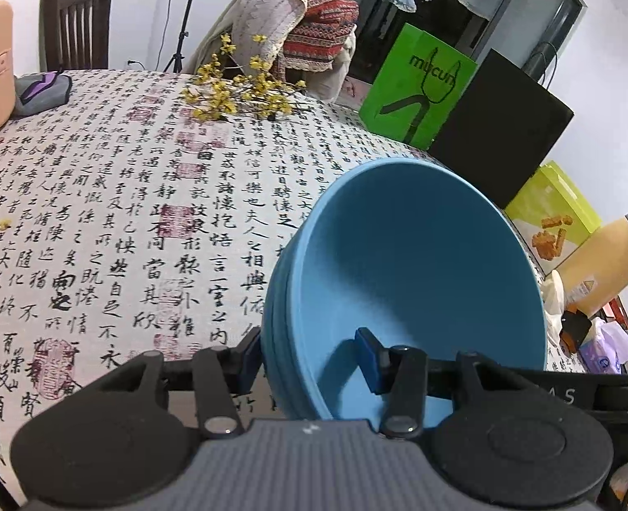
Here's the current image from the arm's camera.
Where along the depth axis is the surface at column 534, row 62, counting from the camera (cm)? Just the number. 182.3
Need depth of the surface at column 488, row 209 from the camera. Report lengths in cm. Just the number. 15.4
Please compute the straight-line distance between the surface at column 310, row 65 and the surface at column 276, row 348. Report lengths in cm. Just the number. 118.7
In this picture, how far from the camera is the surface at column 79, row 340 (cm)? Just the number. 20.2
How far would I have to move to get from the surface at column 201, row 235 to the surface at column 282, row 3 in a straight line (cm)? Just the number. 96.0
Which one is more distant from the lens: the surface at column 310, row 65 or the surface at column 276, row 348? surface at column 310, row 65
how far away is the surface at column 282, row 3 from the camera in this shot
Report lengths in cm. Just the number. 79.0
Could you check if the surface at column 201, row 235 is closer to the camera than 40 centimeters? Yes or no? yes
